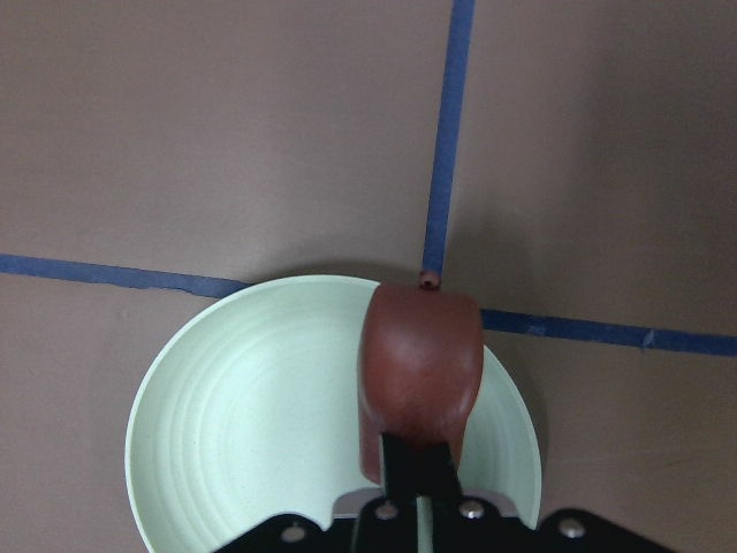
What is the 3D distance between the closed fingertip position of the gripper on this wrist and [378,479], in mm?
11

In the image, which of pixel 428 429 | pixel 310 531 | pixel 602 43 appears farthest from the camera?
pixel 602 43

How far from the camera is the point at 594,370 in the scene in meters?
0.262

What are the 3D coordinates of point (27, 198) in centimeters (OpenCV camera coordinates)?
(-17.7, -4.1, 27.4)

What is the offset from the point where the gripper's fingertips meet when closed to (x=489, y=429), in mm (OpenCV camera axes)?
(45, 15, 98)

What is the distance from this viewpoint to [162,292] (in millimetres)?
276

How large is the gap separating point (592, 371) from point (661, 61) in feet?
0.481

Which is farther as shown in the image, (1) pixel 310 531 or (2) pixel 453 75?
(2) pixel 453 75

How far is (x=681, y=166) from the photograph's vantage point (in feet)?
0.804

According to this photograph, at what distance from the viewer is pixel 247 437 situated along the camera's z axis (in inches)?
10.91

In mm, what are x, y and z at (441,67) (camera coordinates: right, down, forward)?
(32, -98, 247)

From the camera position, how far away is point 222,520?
28.3 centimetres

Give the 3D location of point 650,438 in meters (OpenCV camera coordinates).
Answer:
(0.138, 0.079, 0.265)

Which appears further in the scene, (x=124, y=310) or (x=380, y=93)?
(x=124, y=310)

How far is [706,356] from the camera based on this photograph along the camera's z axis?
0.842 feet

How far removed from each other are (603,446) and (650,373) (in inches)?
1.69

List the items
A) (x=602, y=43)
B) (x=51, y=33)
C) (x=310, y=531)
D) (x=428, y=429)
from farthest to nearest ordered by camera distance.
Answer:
(x=51, y=33) > (x=602, y=43) > (x=428, y=429) > (x=310, y=531)

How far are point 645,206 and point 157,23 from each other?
24.7cm

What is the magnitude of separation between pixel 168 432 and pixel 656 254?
0.836ft

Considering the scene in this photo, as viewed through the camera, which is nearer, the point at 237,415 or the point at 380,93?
the point at 380,93

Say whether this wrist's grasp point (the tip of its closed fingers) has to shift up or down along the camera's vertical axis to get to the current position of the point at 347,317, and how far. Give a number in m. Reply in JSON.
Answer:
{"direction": "up", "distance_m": 0.039}

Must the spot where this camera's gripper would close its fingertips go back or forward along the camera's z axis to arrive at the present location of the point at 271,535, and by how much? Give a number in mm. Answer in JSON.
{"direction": "back", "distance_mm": 56}

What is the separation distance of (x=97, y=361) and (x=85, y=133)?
11.8 centimetres

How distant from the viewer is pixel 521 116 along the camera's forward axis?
0.248 m

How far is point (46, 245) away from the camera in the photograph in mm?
277

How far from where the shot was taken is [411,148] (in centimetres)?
25.4

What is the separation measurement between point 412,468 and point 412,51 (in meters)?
0.189
